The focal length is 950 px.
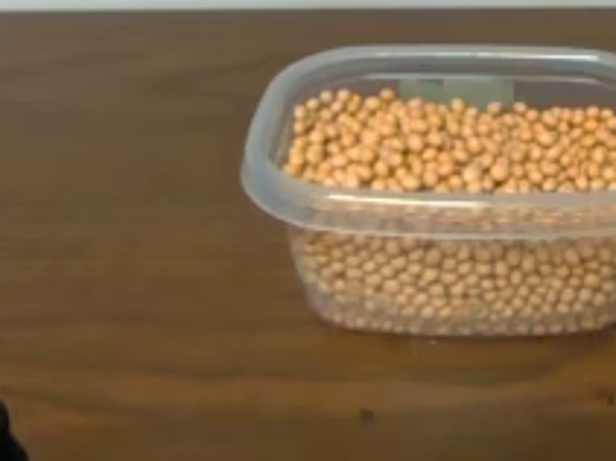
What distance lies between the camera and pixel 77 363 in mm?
360

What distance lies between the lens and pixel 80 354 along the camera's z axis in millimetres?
364

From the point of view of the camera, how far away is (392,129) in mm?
363

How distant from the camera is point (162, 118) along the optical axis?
502mm

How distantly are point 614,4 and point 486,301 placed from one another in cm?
33.1

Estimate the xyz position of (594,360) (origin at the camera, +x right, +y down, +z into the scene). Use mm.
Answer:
(103, 47, 333)

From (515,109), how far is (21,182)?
9.05 inches

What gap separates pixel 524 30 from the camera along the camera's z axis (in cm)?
56.3

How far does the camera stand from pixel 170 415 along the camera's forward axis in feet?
1.10

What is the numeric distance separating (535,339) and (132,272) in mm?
163

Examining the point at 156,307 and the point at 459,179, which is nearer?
the point at 459,179

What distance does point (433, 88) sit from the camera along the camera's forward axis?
0.38 meters

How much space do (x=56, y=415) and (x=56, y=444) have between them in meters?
0.01

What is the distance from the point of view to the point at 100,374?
355 millimetres

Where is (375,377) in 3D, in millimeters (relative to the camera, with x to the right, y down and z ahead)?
(25, 51, 339)

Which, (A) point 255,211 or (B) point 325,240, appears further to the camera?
(A) point 255,211

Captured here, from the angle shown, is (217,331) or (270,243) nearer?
(217,331)
